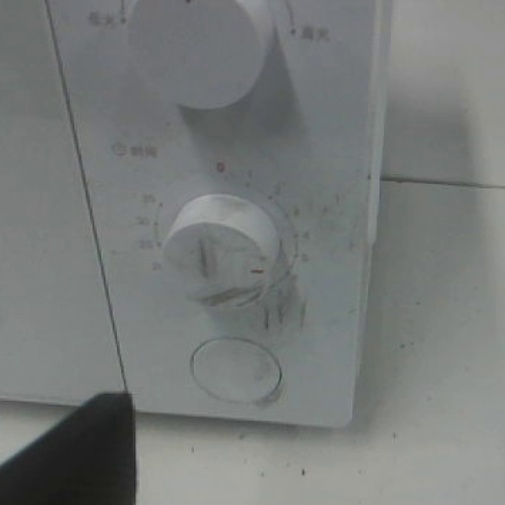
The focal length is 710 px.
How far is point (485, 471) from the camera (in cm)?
30.4
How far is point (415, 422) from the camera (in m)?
0.33
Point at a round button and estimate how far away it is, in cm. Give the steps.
Location: (234, 365)
Opposite edges: (189, 363), (281, 378)
Apparent span = √((281 - 189)² + (378 - 363)²) = 93 px
Real span ≈ 3.7 cm
Depth = focal length · real span / apparent span = 710 · 3.7 / 93 = 28.2 cm
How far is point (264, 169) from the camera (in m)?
0.23
